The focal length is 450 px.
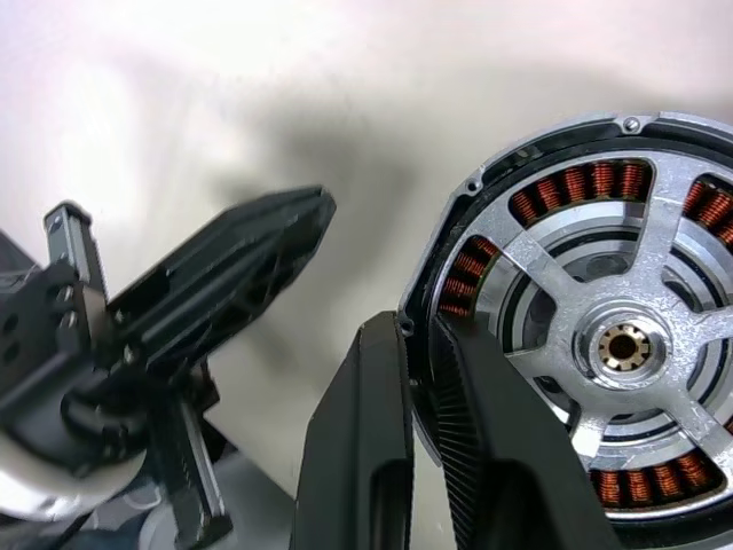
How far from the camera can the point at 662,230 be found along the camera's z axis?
8.5cm

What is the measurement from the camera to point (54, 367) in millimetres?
111

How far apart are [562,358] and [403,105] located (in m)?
0.113

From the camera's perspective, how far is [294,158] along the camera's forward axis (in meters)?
0.190

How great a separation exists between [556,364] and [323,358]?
100 mm

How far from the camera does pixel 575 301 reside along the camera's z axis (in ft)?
0.295

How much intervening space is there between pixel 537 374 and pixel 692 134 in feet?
0.178

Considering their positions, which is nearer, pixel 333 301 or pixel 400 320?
pixel 400 320

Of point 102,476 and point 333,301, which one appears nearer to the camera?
point 102,476

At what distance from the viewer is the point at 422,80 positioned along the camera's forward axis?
164mm

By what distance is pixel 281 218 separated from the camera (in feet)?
0.399

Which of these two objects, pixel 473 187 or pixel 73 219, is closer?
pixel 473 187

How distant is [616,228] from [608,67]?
0.068 metres

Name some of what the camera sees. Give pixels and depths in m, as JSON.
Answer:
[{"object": "motor housing", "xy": [596, 181], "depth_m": 0.092}, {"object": "silver spoked rotor", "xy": [623, 345], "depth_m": 0.087}]

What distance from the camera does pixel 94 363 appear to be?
0.112m

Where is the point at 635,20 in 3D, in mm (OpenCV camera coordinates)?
(78, -73, 128)

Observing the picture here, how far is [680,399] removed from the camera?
0.085 m

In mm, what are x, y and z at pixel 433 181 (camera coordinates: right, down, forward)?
(25, -33, 158)
